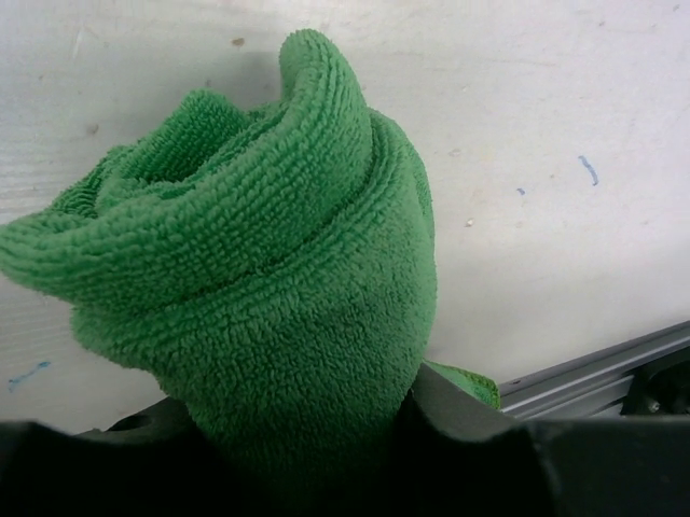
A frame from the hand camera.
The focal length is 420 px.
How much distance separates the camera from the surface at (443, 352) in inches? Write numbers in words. Nine inches
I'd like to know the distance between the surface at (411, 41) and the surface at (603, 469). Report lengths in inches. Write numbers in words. Six inches
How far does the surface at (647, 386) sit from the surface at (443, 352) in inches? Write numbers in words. Eight inches
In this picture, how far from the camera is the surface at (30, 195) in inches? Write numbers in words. Five inches
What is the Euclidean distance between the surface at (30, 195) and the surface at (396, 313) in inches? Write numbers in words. Five inches
